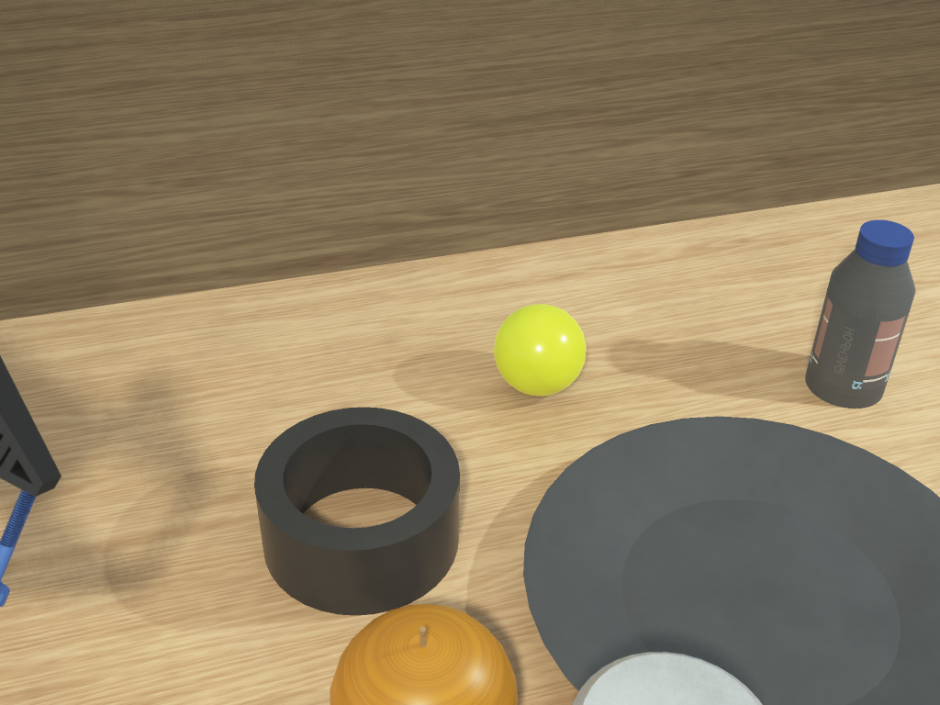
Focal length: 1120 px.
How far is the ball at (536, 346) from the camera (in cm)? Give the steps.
True span ~ 5.5 cm
Endpoints: (507, 317), (572, 382)
Apparent span = sqrt((572 - 507)**2 + (382 - 317)**2) = 92 px
Depth = focal length * true span / apparent span = 1120 * 5.5 / 92 = 67.0 cm
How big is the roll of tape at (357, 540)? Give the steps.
True span ~ 11.4 cm
Endpoints: (357, 408), (357, 615)
Apparent span = 615 - 408 = 207 px
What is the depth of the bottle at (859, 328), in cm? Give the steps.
True span ~ 11.9 cm
Endpoints: (838, 406), (890, 221)
Apparent span = sqrt((890 - 838)**2 + (406 - 221)**2) = 192 px
Depth = focal length * true span / apparent span = 1120 * 11.9 / 192 = 69.4 cm
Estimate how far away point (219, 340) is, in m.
0.743
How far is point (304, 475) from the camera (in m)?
0.607
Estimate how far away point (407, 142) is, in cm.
236.6
